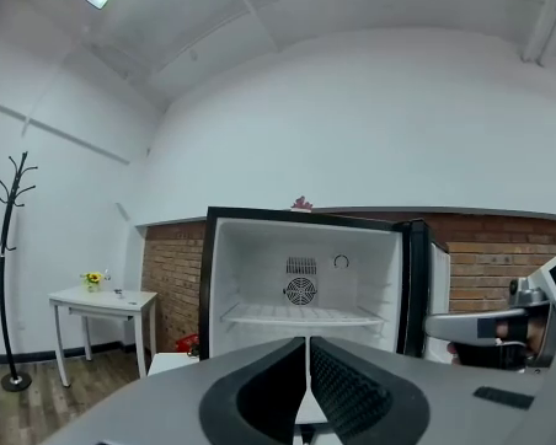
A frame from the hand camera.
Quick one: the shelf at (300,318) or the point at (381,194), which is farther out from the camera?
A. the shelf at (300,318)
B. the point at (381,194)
B
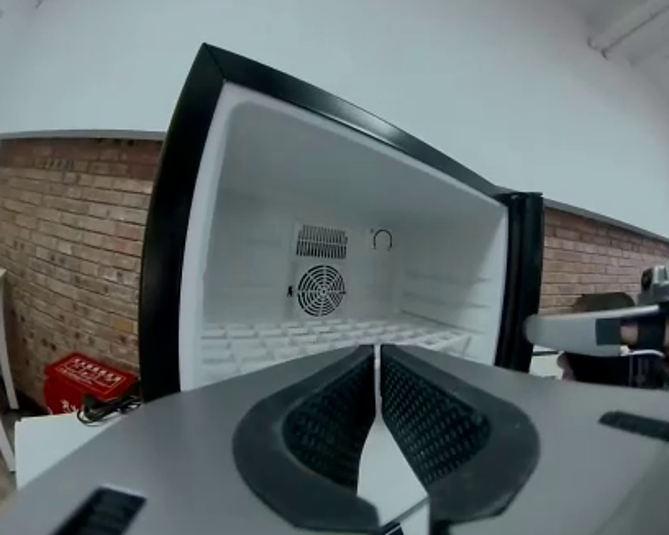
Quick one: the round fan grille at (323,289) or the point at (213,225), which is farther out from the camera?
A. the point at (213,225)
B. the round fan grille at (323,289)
B
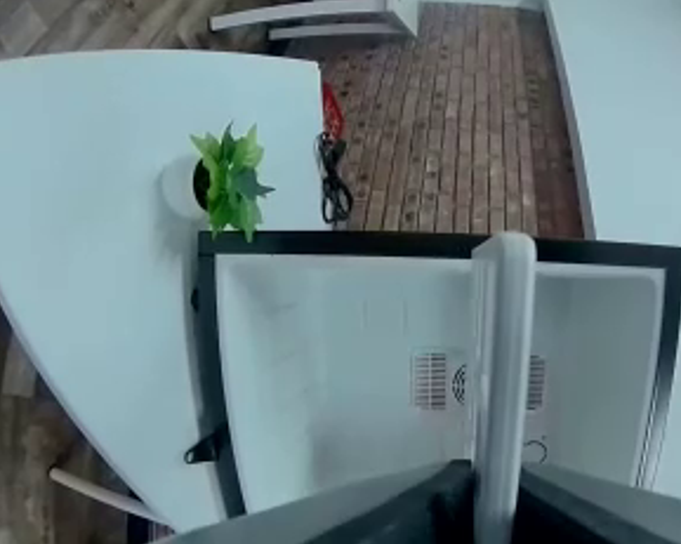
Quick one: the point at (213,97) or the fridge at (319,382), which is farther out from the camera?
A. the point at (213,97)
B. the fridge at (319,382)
B
